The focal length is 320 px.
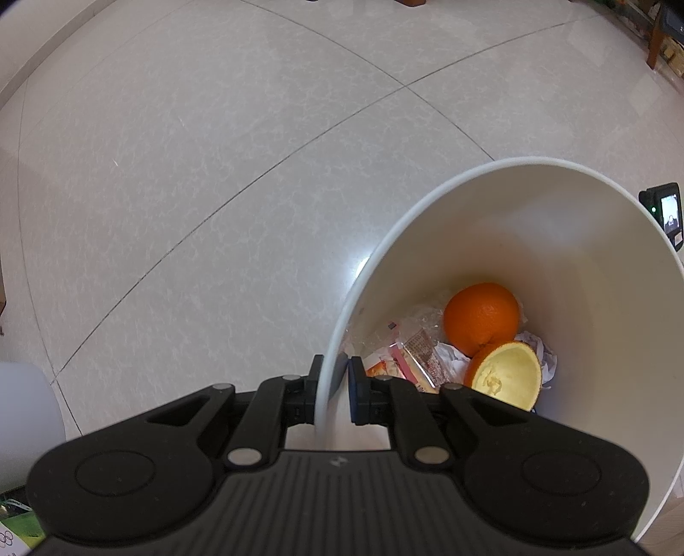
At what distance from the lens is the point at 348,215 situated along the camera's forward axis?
0.390 meters

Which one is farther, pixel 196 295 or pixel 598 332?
pixel 196 295

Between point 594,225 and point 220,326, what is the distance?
0.379 metres

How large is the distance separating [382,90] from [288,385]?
48.6cm

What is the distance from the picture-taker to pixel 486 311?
0.253 meters

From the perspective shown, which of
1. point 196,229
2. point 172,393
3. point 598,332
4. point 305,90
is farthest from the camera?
point 305,90

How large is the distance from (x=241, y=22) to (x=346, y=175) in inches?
20.03

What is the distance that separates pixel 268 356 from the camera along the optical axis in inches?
14.09

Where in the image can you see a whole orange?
[480,319]

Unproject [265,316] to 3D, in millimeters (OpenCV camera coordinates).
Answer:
(-85, 36, 368)

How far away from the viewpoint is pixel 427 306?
0.922 feet

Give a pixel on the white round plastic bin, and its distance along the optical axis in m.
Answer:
[599,256], 0.153 m

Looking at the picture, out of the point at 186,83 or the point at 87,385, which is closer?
the point at 87,385

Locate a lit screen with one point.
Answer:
[667, 213]

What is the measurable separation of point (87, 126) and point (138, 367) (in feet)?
1.779

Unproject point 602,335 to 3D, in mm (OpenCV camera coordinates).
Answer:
(202, 38, 179)

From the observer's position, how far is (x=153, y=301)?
14.82 inches

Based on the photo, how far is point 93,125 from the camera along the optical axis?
18.23 inches

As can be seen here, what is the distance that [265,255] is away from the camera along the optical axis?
0.383 m

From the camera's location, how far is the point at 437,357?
0.276 metres
